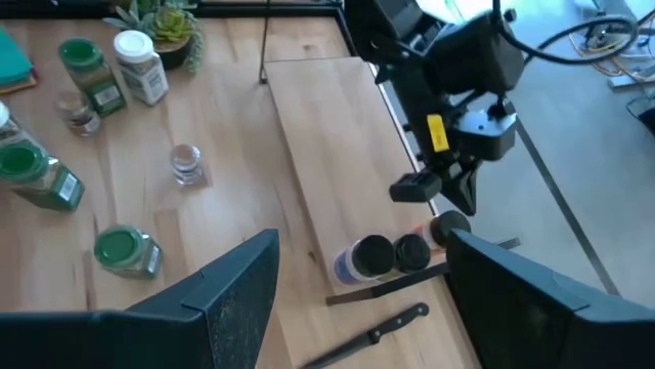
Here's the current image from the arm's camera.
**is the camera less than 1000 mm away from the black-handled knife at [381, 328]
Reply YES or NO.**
YES

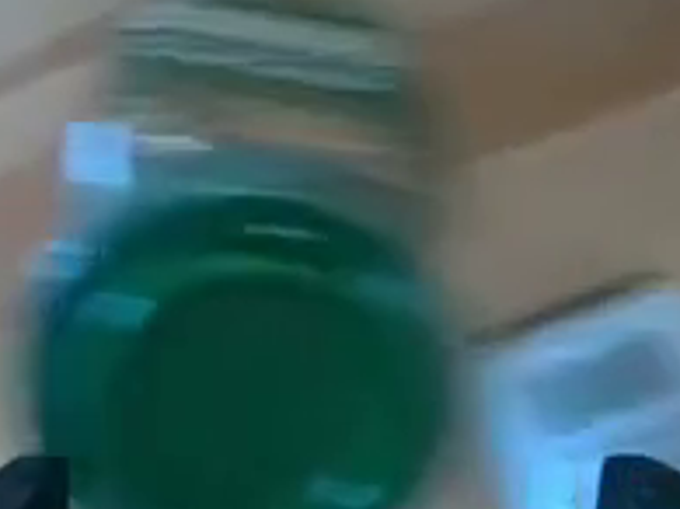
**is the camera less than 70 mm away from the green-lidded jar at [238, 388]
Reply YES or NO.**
NO

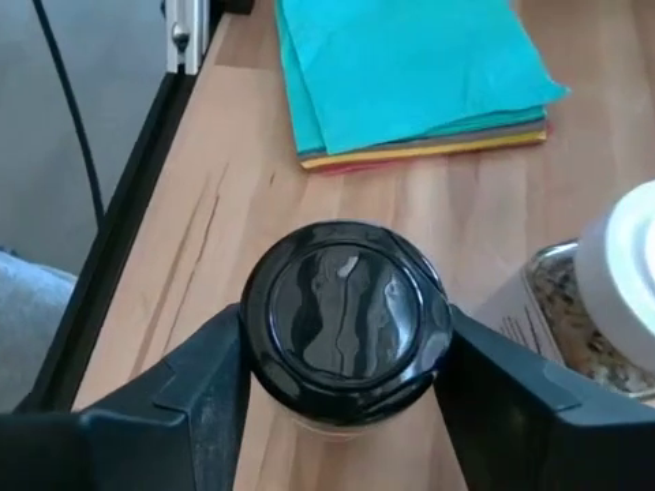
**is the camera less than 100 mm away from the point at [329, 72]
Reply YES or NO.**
NO

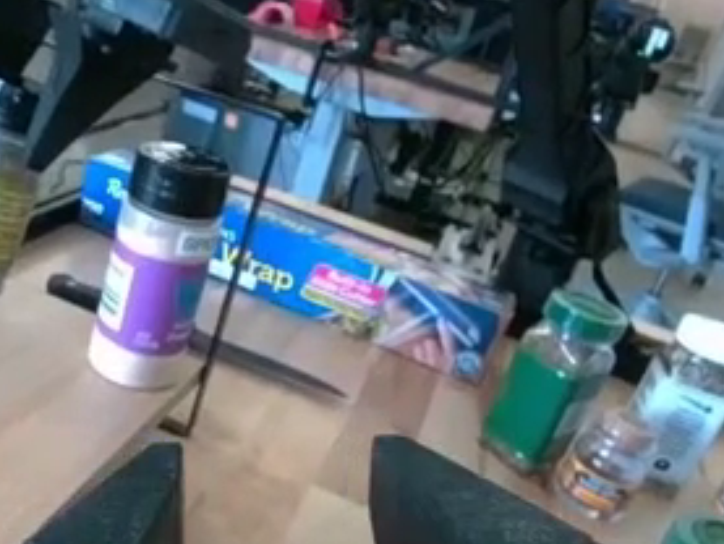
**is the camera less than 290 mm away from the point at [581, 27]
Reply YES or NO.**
NO

